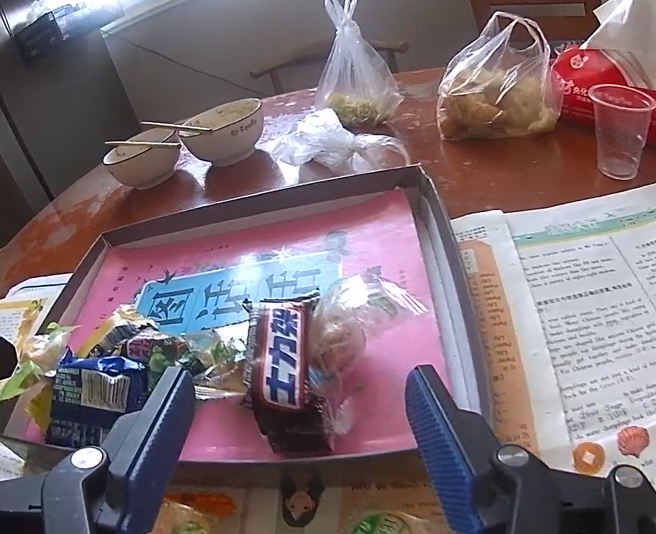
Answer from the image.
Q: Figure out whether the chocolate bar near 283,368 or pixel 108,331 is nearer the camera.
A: The chocolate bar near 283,368
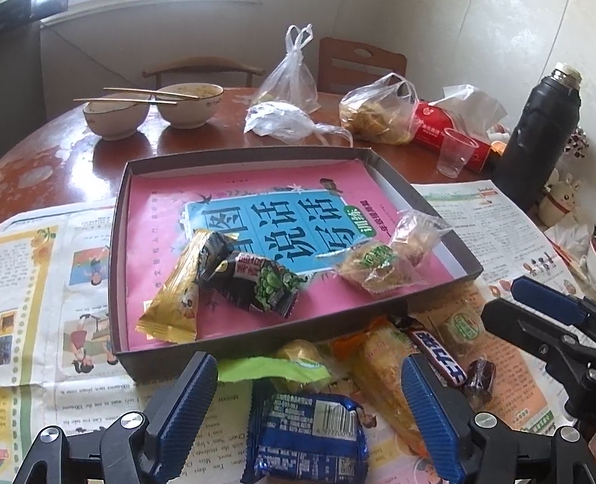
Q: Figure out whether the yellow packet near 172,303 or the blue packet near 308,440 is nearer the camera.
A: The blue packet
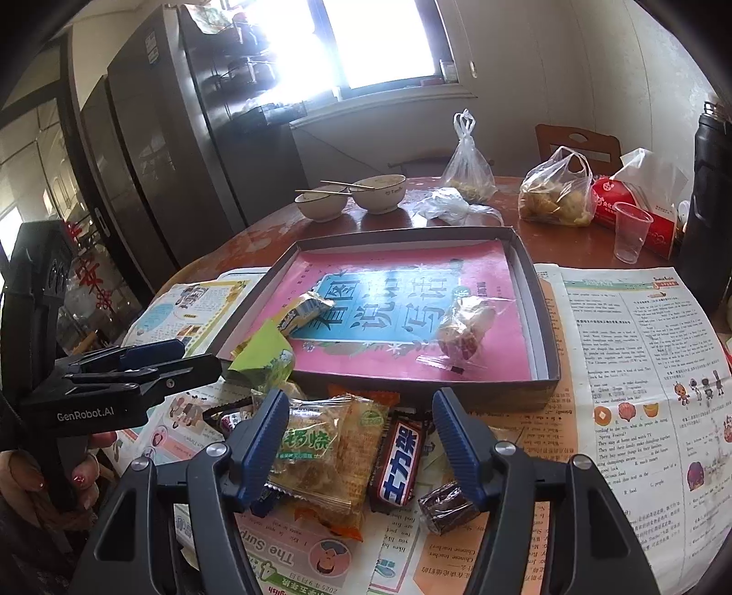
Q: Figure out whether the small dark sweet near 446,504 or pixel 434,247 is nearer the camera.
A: The small dark sweet near 446,504
